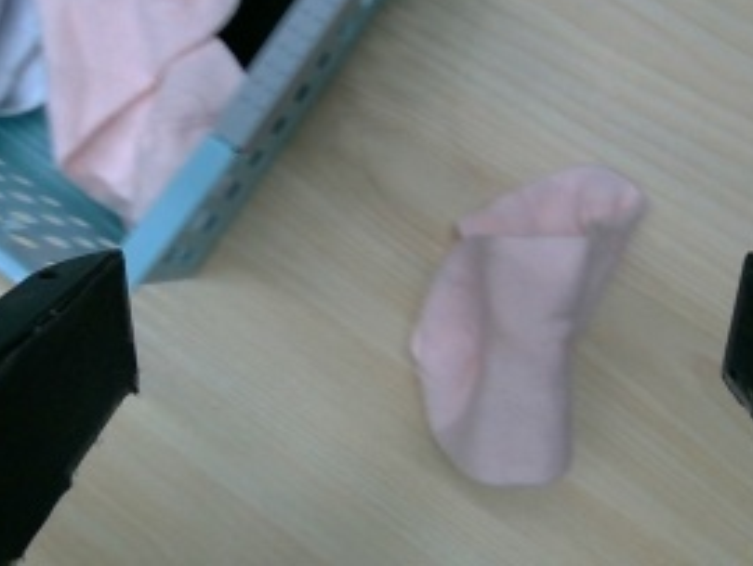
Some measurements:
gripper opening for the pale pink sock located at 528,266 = 2.4 in
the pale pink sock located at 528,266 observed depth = 9.4 in
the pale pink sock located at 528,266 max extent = 4.9 in
